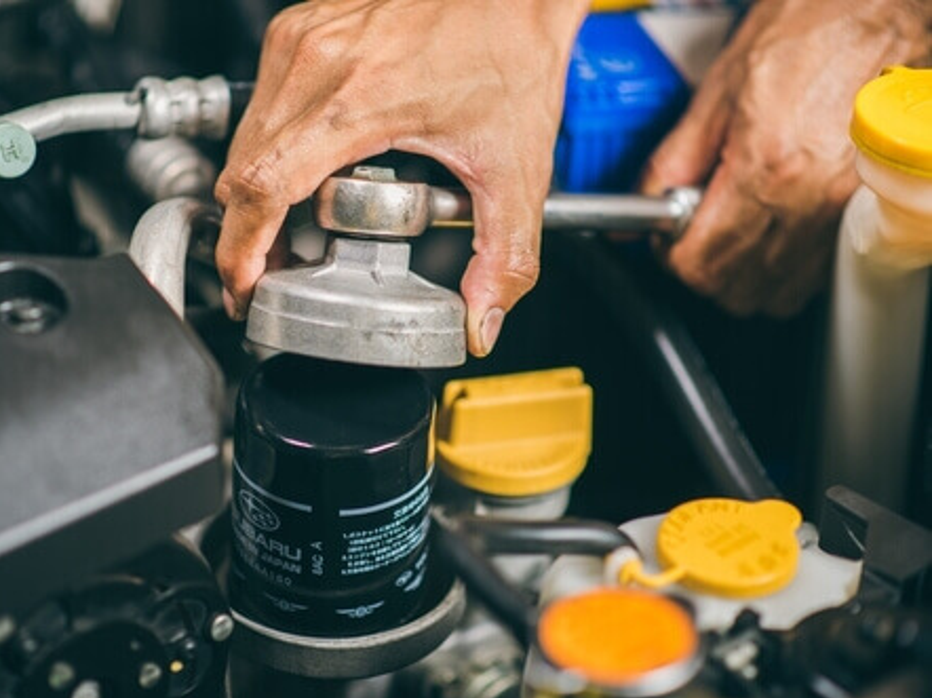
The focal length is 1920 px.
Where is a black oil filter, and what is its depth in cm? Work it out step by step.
Position in the image: (329, 496)
Opposite edges: (325, 635), (336, 363)
Apparent size = √((336 − 325)² + (635 − 363)²) = 272 px
Physical size ≈ 8.8 cm
Depth = focal length × physical size ÷ apparent size = 1920 × 8.8 ÷ 272 = 62.1 cm
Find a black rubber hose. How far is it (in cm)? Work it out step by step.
Position in the image: (673, 370)
Opposite edges: (580, 233), (764, 498)
Apparent size = √((764 − 580)² + (498 − 233)²) = 323 px
Physical size ≈ 13.0 cm
Depth = focal length × physical size ÷ apparent size = 1920 × 13.0 ÷ 323 = 77.3 cm
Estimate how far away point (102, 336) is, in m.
0.55
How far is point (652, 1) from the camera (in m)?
0.88
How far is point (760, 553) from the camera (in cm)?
60.6
